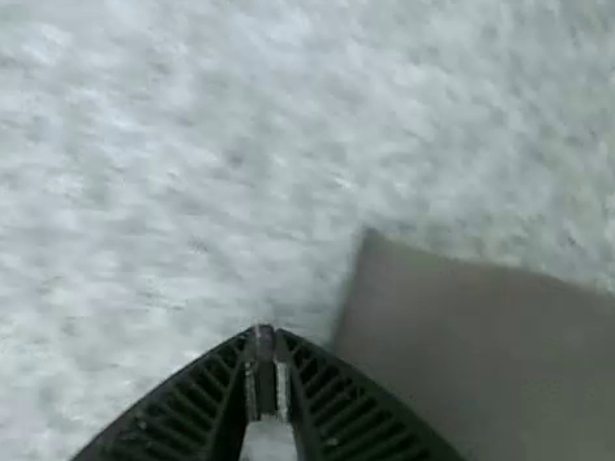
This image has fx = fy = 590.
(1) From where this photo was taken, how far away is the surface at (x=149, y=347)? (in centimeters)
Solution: 11.5 cm
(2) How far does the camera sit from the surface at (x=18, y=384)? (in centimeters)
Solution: 11.3 cm
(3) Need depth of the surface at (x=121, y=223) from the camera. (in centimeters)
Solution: 11.1 cm
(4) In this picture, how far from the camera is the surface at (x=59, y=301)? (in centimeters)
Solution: 11.2 cm
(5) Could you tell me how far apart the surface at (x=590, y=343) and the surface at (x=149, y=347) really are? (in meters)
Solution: 0.092 m
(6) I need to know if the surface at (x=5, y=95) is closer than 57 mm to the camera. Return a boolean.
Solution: false
